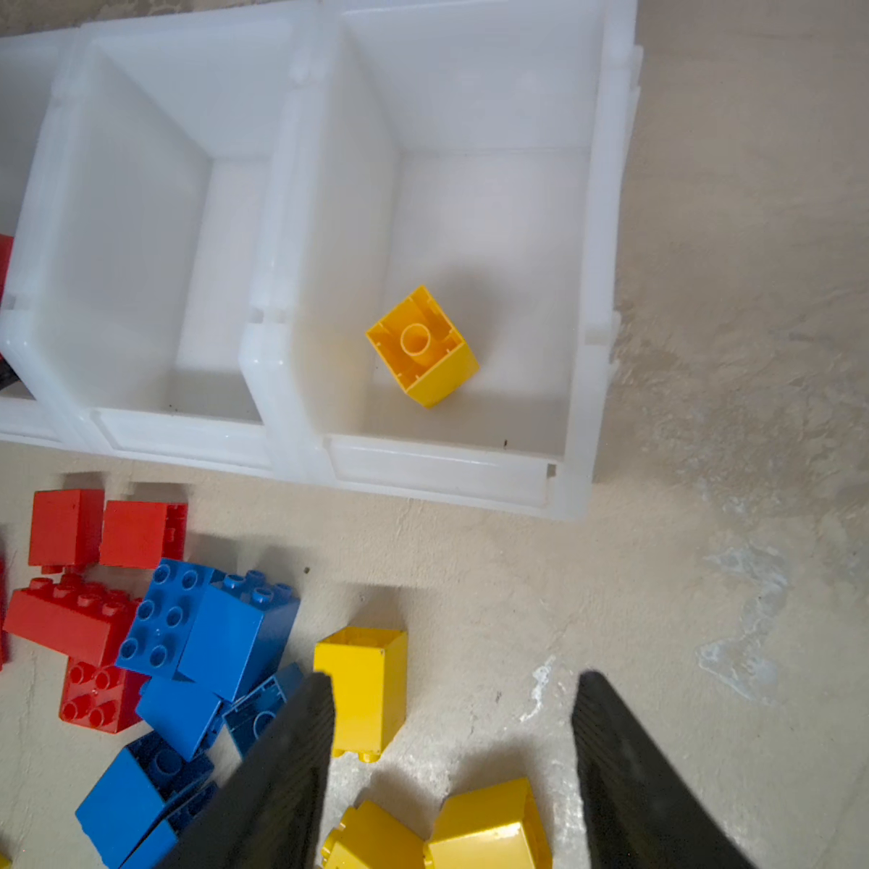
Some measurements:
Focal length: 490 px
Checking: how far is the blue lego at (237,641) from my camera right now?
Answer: About 21.8 centimetres.
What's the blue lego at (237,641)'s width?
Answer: About 4.1 centimetres.
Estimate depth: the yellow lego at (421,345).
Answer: About 21.1 centimetres.
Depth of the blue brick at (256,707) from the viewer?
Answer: About 23.1 centimetres.
